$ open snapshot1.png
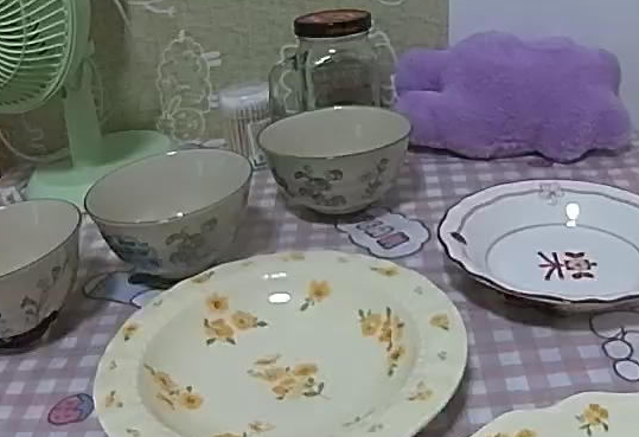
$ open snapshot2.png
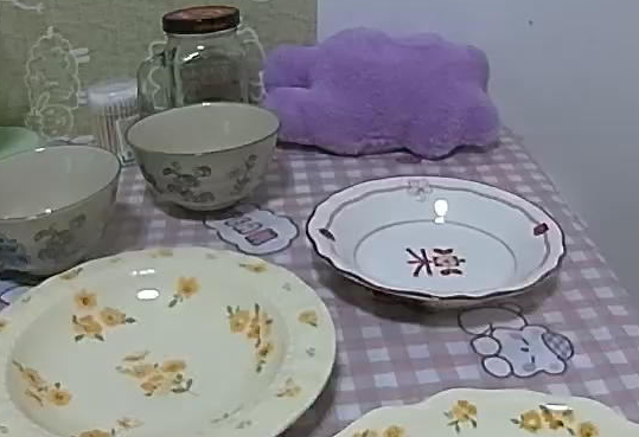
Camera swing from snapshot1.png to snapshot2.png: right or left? right
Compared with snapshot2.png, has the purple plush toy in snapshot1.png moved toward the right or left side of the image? right
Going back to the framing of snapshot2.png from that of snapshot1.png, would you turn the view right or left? right
